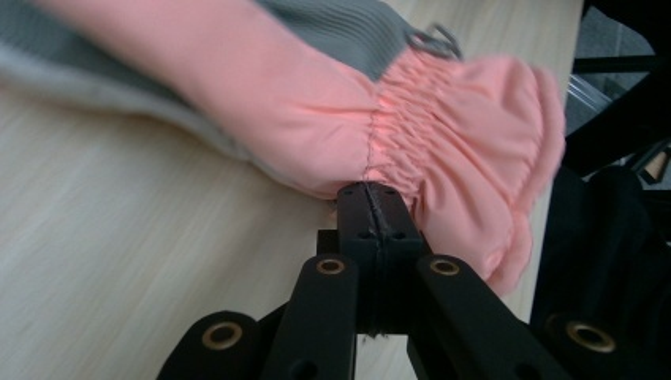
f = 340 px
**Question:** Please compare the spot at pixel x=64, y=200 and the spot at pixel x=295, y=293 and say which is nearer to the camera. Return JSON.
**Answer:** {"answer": "spot at pixel x=295, y=293"}

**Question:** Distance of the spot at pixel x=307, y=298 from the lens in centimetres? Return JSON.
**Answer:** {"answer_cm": 6.3}

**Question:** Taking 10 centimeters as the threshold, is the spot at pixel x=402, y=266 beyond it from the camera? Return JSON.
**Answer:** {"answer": false}

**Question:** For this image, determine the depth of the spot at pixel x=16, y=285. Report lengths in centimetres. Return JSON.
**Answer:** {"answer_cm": 10.1}

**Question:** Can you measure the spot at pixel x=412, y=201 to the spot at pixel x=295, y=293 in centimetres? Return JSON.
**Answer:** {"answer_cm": 7.7}

